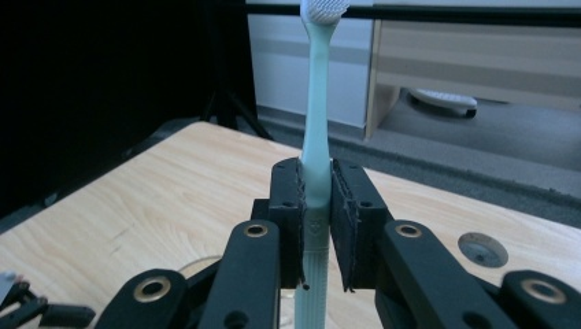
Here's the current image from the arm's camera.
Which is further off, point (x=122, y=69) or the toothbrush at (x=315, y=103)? Point (x=122, y=69).
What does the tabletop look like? It is a light tabletop with a wood-grain pattern.
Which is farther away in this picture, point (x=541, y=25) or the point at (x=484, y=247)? It would be point (x=541, y=25).
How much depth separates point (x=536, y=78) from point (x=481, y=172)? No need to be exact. I'd say 23 centimetres.
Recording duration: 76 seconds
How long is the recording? The recording is 76 seconds long.
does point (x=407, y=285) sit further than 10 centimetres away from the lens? no
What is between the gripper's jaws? A pale mint toothbrush
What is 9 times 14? 126
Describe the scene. A black gripper holds a pale mint toothbrush upright above a light wood-grain table. Behind it are a dark area on the left, a grey floor and some pale panels. A white object sits on the floor at the upper right.
